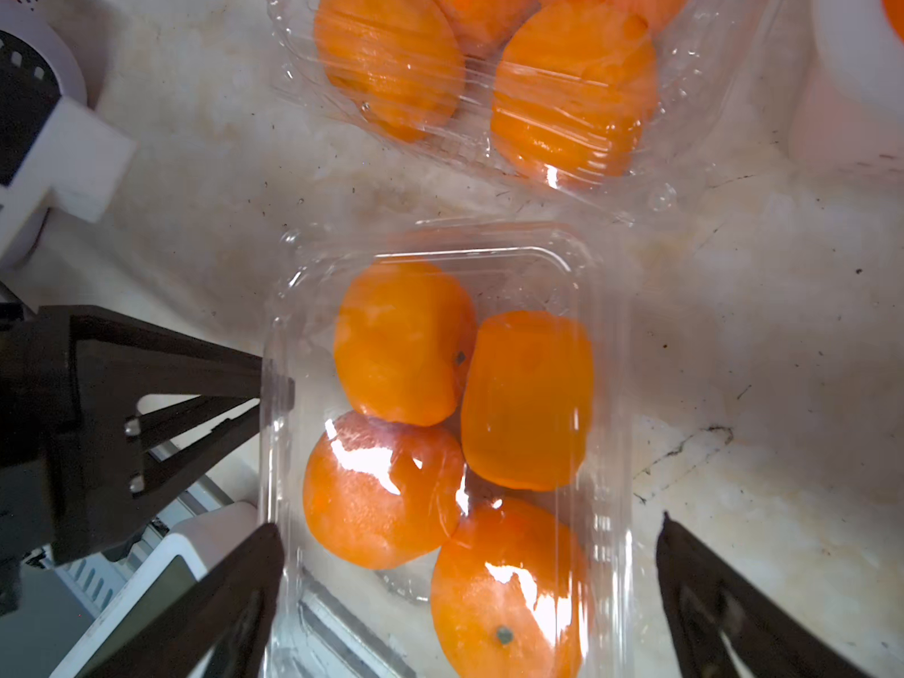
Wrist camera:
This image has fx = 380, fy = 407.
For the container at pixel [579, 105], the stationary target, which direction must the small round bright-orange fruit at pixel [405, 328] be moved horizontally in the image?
right
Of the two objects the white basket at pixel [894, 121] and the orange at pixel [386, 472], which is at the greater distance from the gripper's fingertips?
the white basket
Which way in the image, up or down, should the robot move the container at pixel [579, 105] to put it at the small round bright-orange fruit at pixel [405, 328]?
down
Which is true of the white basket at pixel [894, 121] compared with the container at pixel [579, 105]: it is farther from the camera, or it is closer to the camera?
closer
